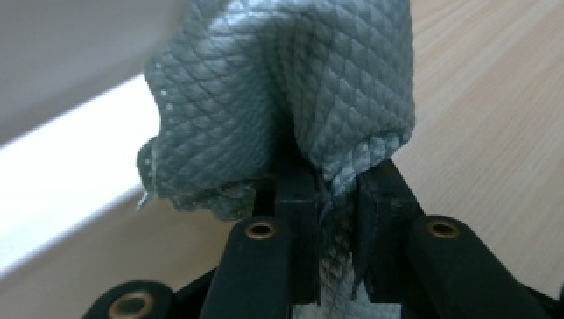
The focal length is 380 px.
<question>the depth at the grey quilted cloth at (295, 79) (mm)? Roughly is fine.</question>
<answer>83 millimetres</answer>
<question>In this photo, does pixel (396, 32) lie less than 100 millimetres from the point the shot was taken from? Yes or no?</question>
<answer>yes</answer>
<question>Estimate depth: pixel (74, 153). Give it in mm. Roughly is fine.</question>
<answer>205 millimetres</answer>
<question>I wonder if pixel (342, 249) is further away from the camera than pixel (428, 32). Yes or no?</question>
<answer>no</answer>
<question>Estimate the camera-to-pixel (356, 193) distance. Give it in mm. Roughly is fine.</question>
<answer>88 millimetres</answer>
